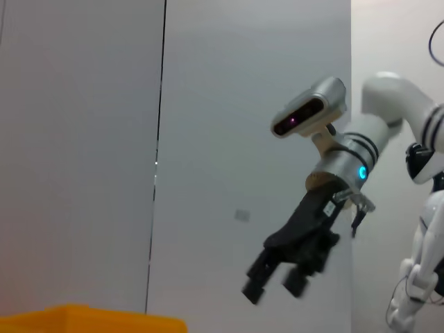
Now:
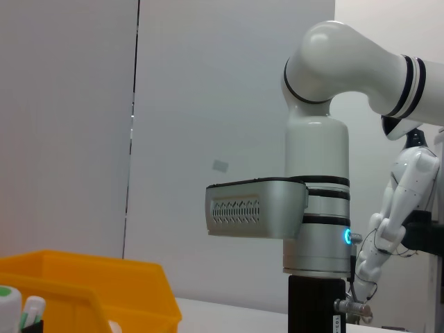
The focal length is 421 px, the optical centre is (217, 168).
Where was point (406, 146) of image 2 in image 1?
[433, 190]
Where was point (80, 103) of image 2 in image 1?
[106, 155]
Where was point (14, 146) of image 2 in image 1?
[42, 200]
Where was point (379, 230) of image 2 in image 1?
[411, 277]
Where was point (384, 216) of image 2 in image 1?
[415, 262]
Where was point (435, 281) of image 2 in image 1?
out of view
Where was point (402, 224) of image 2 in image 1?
[434, 270]
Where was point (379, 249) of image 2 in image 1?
[411, 297]
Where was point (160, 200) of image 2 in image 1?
[183, 249]
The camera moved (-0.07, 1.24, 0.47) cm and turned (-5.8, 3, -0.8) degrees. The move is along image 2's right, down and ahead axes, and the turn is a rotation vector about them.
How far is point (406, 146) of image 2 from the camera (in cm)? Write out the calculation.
Match in image 1: (433, 190)
Lens distortion: small
With the camera's turn undone = (433, 190) rotated by (5.8, -3, 0.8) degrees = (406, 150)
Shift in y = 150 - 146 = 4 px, too small to triangulate
Estimated depth ~ 195.2 cm
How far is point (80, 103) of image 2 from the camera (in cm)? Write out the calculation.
Match in image 1: (106, 155)
Lens distortion: small
With the camera's turn undone = (106, 155) rotated by (5.8, -3, 0.8) degrees = (81, 110)
Shift in y = 110 - 103 = 7 px, too small to triangulate
Estimated depth ~ 72.3 cm
